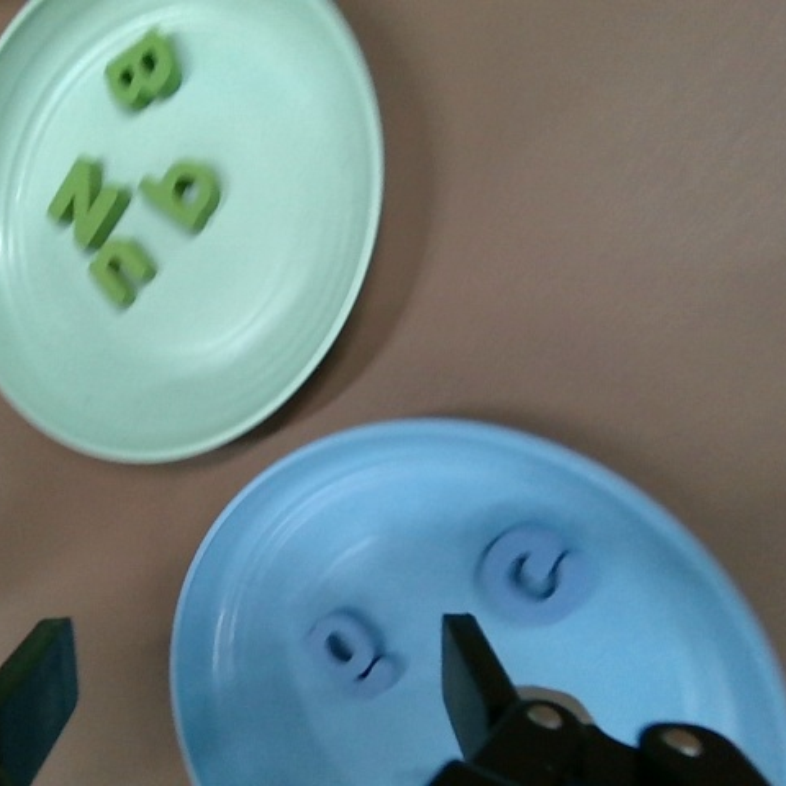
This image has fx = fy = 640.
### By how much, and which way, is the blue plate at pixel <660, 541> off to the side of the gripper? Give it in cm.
right by 12.0 cm

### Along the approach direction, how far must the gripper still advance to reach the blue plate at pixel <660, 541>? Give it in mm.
29 mm

